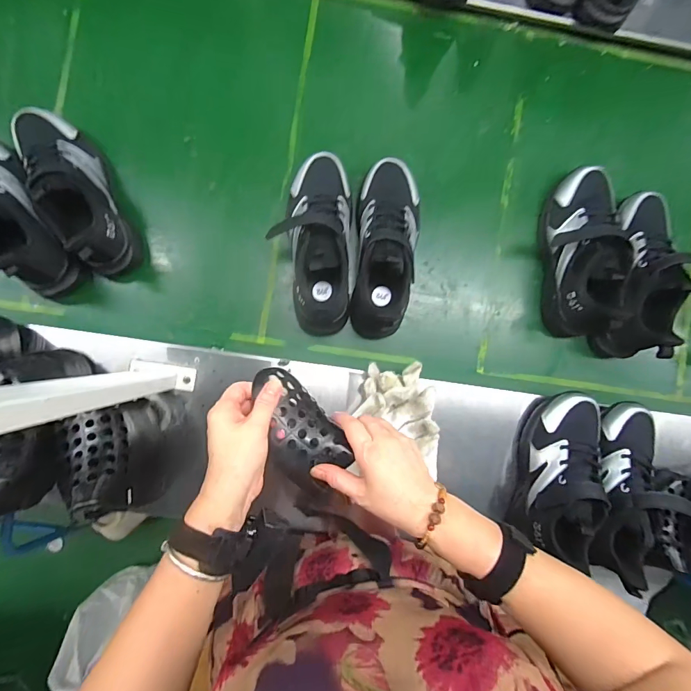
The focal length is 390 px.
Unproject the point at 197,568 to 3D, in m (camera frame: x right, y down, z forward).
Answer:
(-0.122, 0.184, 0.322)

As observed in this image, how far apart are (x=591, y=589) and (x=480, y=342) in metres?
0.345

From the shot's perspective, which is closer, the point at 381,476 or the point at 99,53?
the point at 381,476

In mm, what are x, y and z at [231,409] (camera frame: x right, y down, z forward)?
(-108, 61, 372)

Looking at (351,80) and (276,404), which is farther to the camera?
(351,80)

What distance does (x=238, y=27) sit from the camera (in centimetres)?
57.4

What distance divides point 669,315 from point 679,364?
0.152m

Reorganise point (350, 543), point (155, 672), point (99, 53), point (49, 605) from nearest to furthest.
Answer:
point (155, 672) → point (350, 543) → point (99, 53) → point (49, 605)

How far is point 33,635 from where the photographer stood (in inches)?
50.90

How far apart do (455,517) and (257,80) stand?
641 millimetres

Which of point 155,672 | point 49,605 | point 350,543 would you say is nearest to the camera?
point 155,672

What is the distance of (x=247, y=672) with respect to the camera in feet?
0.816

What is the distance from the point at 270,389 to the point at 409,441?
0.489ft

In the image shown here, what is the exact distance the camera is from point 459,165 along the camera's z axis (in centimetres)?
59.8

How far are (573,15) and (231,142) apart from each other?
1.804ft

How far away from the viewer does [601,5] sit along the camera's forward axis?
1.857 ft

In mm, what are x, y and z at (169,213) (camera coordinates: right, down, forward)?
(-260, -194, 575)

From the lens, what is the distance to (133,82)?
55.5 cm

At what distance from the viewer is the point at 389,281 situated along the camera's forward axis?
1.818ft

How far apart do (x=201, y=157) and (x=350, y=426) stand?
18.07 inches

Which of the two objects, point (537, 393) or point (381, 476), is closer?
point (381, 476)

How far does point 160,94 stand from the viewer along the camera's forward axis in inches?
22.10

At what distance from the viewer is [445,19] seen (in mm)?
594
